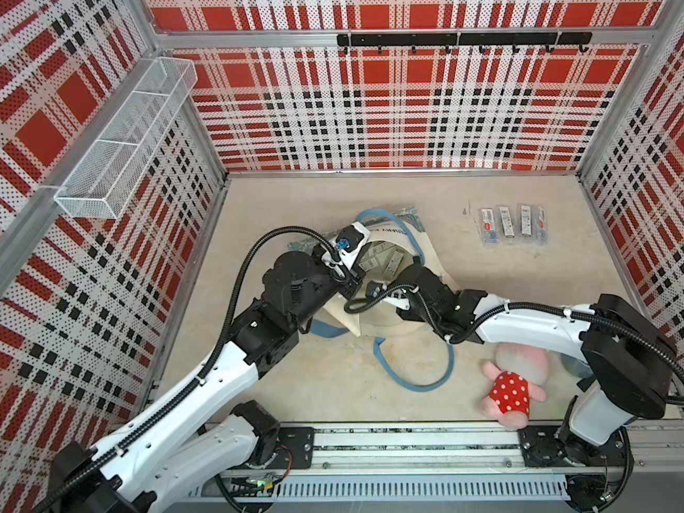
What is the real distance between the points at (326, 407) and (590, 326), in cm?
57.6
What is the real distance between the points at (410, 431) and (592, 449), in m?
0.33
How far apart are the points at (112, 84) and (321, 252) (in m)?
0.58
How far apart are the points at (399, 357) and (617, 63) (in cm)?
91.8
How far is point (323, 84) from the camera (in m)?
1.04
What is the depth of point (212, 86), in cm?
103.3
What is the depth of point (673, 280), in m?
0.90
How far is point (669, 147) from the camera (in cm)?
91.0
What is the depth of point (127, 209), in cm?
84.1
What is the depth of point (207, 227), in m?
1.16
